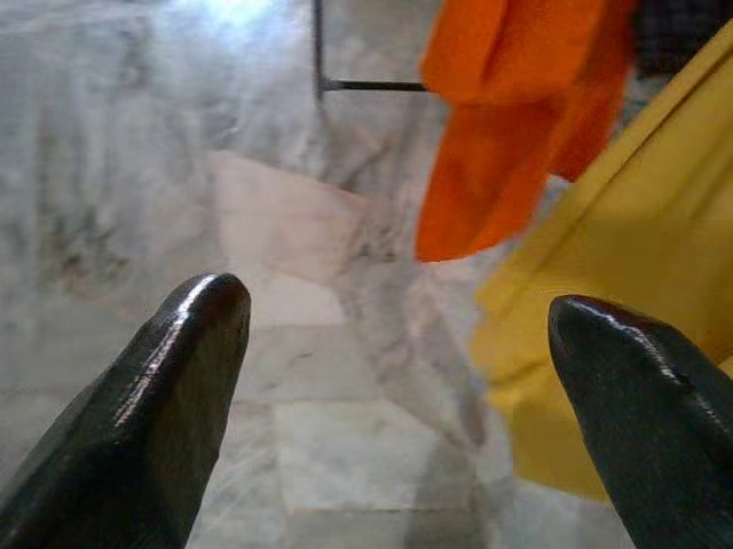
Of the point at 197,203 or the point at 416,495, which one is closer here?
the point at 416,495

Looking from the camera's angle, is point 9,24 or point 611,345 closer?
point 611,345

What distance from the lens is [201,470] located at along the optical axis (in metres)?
0.075

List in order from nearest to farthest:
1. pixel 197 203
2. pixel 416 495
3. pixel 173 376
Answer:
pixel 173 376
pixel 416 495
pixel 197 203

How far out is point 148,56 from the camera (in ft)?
3.245

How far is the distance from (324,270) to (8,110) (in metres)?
0.705

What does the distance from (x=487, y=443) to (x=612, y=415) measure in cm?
69.9

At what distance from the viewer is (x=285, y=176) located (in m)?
0.886

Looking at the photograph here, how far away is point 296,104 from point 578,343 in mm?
977

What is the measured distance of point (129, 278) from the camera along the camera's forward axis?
78.5 centimetres

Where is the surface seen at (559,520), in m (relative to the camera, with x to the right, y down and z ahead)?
(0.281, 0.363, 0.681)

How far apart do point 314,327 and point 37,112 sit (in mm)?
706

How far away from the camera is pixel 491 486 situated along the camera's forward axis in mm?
692

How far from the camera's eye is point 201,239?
0.819m

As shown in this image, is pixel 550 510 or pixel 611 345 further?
pixel 550 510

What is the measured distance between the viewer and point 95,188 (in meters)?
0.844

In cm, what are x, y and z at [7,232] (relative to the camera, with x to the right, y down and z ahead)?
(-63.4, -7.7, 80.2)

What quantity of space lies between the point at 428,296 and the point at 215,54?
2.352 ft

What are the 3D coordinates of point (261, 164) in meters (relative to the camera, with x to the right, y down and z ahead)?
(-0.210, -0.218, 0.893)

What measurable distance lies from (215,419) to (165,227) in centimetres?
82.4

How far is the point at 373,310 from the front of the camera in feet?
2.602

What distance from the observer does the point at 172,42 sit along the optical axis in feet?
3.330

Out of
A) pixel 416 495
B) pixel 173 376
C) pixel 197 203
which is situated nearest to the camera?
pixel 173 376
